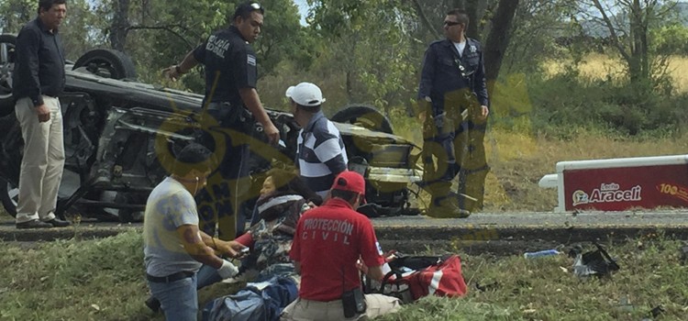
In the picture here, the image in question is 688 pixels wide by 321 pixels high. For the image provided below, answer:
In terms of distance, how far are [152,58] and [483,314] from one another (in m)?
26.3

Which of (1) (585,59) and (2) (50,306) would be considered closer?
(2) (50,306)

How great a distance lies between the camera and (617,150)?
77.5 feet

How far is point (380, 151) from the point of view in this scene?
874 cm

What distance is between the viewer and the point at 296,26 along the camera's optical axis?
104ft

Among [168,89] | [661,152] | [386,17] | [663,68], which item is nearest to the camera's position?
[168,89]

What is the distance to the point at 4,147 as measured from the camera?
28.7ft

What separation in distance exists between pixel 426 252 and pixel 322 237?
176cm

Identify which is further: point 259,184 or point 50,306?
point 259,184

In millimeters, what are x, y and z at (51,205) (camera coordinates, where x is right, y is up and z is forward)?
(-2581, -401, 7977)

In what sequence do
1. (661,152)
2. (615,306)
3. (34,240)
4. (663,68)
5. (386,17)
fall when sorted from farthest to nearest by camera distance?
(663,68) > (661,152) > (386,17) > (34,240) > (615,306)

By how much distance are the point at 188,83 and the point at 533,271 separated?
21.3 meters

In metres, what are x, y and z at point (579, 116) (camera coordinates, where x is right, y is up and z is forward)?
(7.75, 1.47, 29.73)

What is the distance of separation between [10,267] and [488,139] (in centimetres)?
1877

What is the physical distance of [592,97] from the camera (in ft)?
102

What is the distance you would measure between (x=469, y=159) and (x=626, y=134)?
2050cm

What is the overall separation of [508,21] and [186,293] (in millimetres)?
8157

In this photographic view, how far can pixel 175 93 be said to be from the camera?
895 centimetres

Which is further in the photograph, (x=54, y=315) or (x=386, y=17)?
(x=386, y=17)

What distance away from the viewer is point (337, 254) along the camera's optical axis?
5027mm

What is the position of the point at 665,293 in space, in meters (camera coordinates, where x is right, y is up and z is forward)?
(1.90, -0.79, 5.32)

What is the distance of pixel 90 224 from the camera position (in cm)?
848

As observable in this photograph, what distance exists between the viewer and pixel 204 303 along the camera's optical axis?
593 cm
